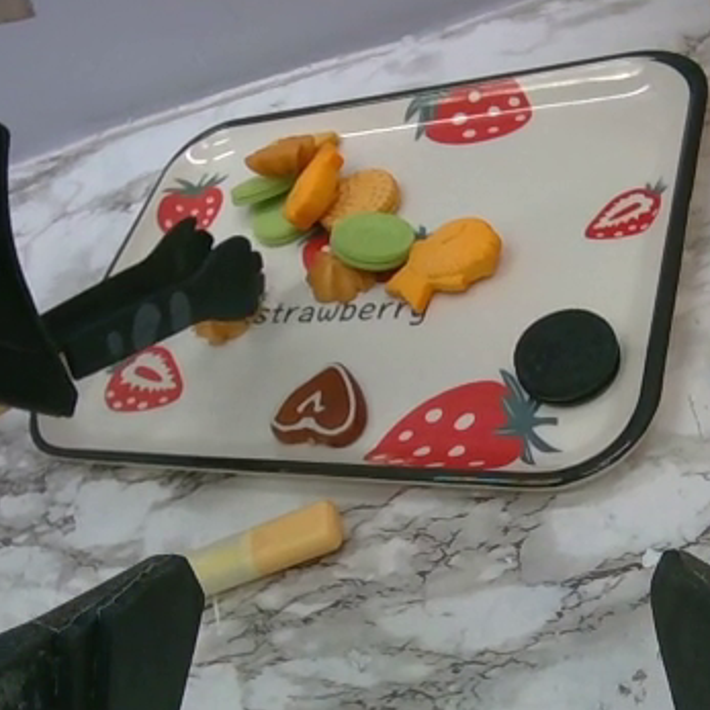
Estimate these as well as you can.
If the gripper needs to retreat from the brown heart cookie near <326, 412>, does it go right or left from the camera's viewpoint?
right
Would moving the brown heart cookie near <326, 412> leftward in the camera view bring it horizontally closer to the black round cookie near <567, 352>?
no
